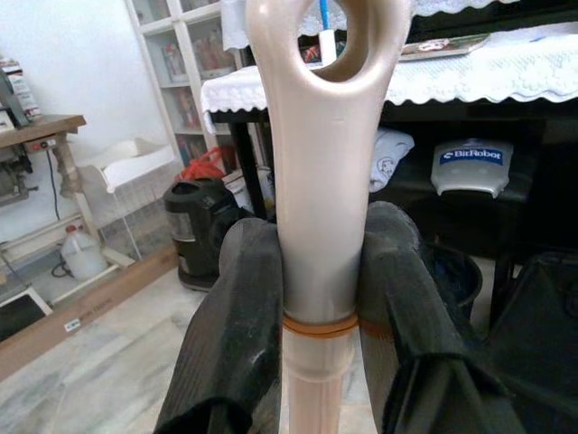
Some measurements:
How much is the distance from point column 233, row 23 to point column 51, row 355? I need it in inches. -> 52.8 inches.
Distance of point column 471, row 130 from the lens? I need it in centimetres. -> 99.8 centimetres.
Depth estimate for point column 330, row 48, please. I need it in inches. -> 42.4 inches.
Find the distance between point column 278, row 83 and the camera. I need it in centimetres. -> 6.4 centimetres.
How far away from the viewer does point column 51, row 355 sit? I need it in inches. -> 48.3 inches.
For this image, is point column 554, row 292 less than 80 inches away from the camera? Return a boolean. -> True
